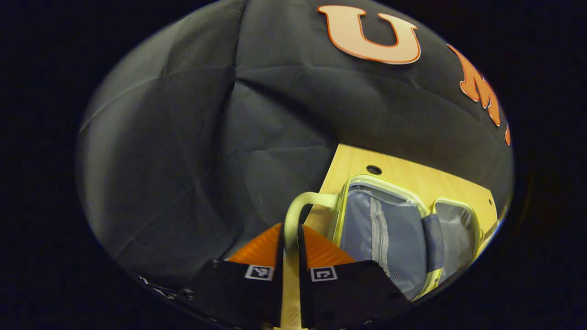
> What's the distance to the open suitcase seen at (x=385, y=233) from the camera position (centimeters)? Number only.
19.3
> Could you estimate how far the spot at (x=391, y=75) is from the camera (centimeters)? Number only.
27.4
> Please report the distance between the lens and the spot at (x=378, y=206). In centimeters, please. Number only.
24.0
